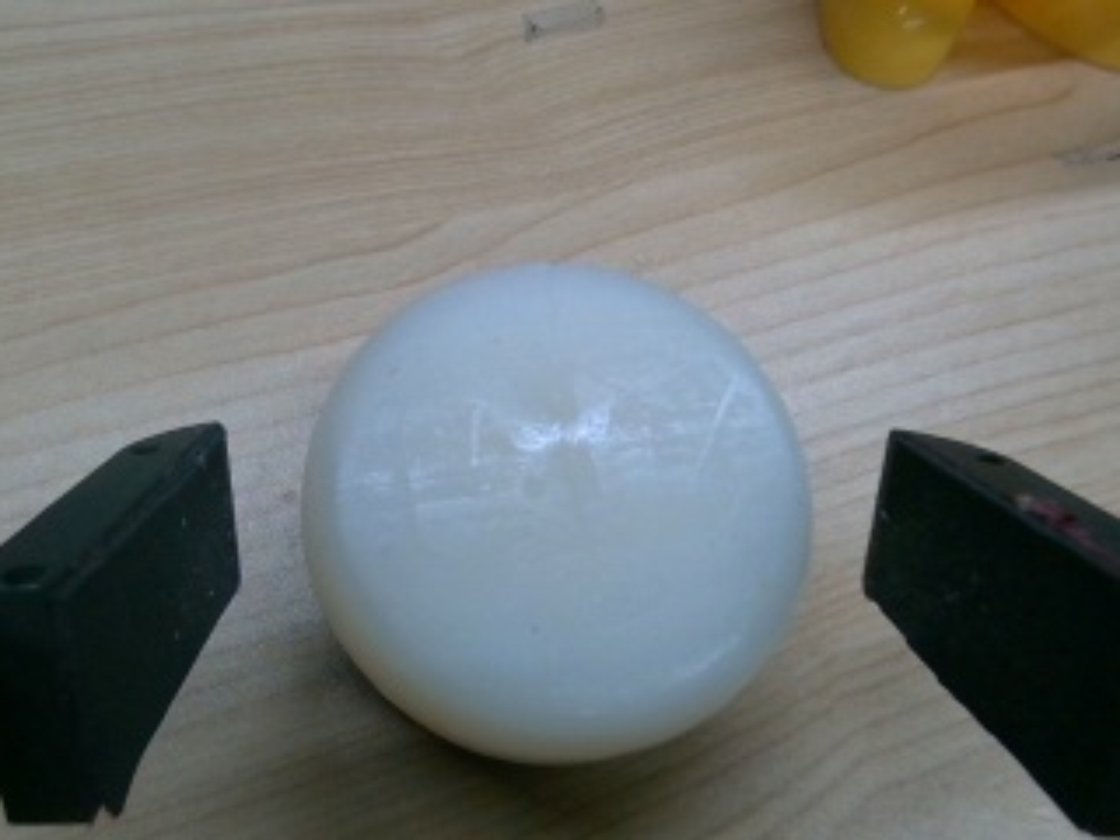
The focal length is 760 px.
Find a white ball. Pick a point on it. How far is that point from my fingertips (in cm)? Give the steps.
Where the fingertips would meet: at (541, 471), depth ≈ 11.4 cm
White ball: at (554, 516), depth ≈ 8.9 cm
Forward = object depth − fingertip depth = 8.9 − 11.4 = -2.5 cm
Right of the fingertips ≈ 0.0 cm
Down from the fingertips ≈ 0.4 cm
Total distance = √(forward² + right² + down²) = √((-2.5)² + 0.0² + 0.4²) = 2.5 cm
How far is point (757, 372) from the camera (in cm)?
10.3
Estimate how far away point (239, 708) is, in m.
0.113
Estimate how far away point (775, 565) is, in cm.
9.1
